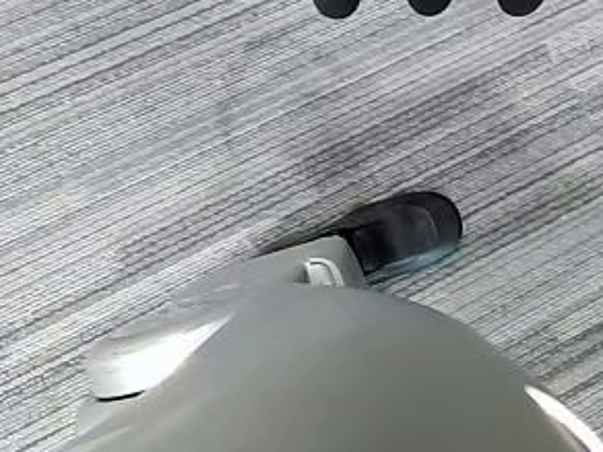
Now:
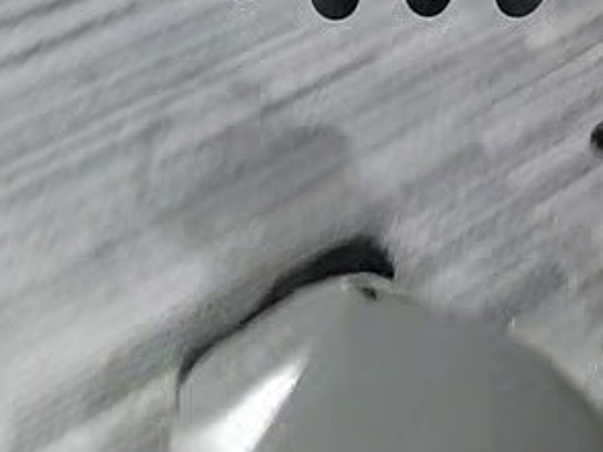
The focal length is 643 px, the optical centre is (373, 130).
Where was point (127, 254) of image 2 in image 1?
[213, 121]
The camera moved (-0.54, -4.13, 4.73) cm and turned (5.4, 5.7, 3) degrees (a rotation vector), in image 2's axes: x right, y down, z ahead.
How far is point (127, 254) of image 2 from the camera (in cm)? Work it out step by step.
Same point in image 1: (213, 121)
Lens distortion: small
Without the rotation = (213, 121) rotated by (-5.4, -5.7, -3) degrees = (144, 193)
Shift in y = 193 - 254 = -61 px
Pixels from centre = 193 - 130 = 63 px
Depth = (focal length * move down - pixels from centre * move ahead) / shift = (643 * (-4.13) - 63 * 4.73) / (-61) = (-2655.59 - 297.99) / (-61) = -2953.58 / (-61) = 48.4 cm
